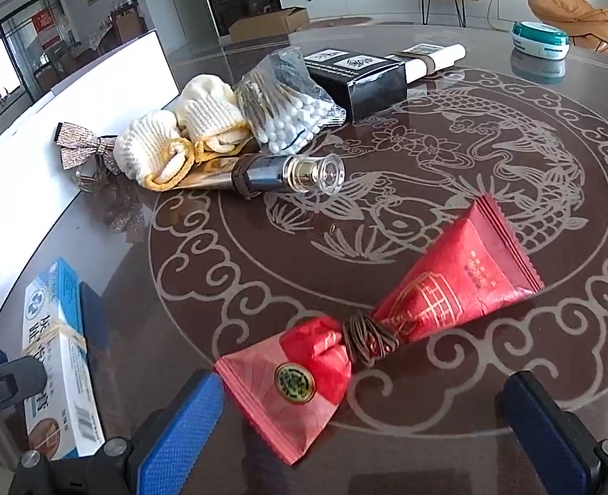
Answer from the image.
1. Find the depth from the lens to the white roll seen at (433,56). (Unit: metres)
0.257 metres or so.
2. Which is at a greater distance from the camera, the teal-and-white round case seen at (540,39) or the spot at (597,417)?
The more distant is the teal-and-white round case seen at (540,39).
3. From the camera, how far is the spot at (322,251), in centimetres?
Close to 16.5 centimetres.
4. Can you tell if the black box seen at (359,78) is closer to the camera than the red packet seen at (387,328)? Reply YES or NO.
NO
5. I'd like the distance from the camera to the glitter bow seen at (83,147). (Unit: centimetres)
Depth: 28.1 centimetres.
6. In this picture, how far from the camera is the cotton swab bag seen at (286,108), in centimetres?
Around 22.0 centimetres.
